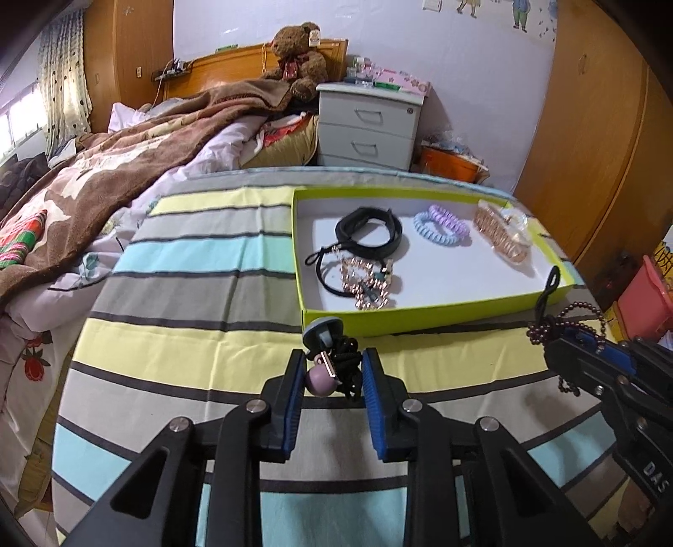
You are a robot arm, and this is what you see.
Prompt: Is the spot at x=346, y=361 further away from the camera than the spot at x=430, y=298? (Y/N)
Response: N

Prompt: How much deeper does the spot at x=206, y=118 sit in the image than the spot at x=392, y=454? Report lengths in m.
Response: 0.595

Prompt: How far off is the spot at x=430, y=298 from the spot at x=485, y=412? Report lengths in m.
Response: 0.097

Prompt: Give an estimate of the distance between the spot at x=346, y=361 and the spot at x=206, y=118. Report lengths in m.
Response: 0.926

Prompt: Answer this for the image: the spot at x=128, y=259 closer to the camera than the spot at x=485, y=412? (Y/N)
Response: N

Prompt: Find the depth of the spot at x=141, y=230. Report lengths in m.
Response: 0.241

